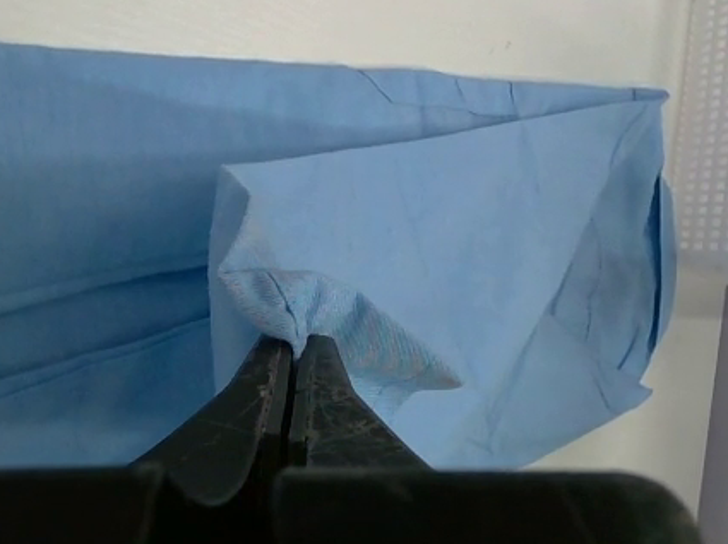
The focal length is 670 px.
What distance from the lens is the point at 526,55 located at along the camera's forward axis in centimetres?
44.5

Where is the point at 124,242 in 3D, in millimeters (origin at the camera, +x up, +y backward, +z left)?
(12, -258, 94)

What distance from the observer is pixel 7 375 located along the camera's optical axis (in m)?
0.231

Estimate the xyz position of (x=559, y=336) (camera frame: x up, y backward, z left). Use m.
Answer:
(-0.046, -0.492, -0.140)

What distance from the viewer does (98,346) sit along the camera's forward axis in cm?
25.4

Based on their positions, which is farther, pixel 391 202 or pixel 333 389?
pixel 391 202

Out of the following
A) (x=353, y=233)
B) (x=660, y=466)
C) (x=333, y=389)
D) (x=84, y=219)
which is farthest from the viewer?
(x=660, y=466)

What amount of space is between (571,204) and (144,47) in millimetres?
310

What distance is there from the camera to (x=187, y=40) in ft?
0.896

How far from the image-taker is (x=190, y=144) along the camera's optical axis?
0.905 ft

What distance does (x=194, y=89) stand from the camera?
277 mm

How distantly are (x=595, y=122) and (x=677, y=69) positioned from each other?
0.611 ft

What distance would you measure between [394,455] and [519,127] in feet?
1.231

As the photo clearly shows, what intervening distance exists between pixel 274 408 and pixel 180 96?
0.679ft

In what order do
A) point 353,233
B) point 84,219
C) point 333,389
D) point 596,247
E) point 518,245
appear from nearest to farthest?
point 333,389, point 84,219, point 353,233, point 518,245, point 596,247

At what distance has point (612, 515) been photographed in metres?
0.032

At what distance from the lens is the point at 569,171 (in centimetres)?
46.4

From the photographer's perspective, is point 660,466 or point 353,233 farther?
point 660,466

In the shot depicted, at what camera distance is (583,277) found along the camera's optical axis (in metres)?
0.505

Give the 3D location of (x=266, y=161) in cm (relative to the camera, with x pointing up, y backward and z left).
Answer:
(5.0, -30.1, 4.4)

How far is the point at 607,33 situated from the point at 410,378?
1.434 feet

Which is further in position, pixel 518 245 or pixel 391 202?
pixel 518 245

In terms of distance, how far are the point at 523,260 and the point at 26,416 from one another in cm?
30.1
